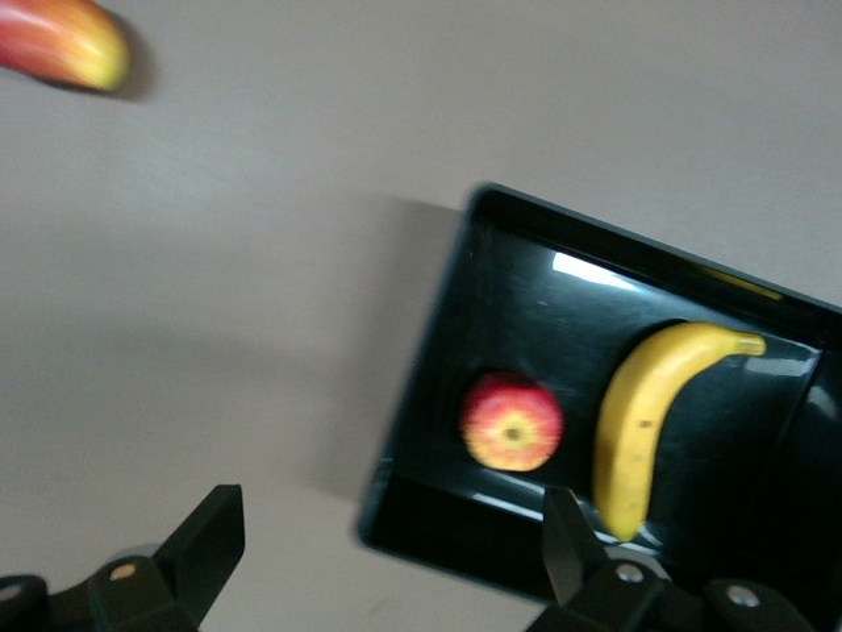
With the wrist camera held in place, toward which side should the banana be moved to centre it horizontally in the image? left
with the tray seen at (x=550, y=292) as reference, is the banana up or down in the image down
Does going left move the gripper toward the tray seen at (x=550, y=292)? No.
